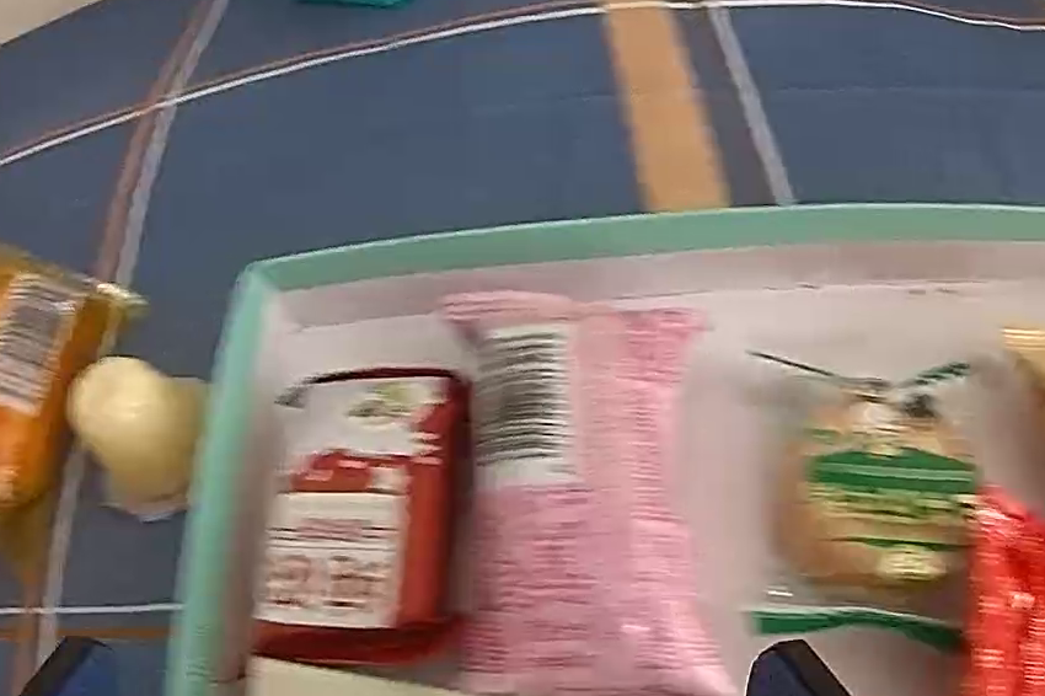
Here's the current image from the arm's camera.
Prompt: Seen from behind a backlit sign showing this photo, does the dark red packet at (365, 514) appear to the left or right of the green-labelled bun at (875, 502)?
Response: right

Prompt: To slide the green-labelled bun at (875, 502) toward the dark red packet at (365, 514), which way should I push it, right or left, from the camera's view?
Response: left

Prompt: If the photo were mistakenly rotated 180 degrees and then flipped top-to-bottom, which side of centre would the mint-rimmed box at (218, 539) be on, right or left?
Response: right

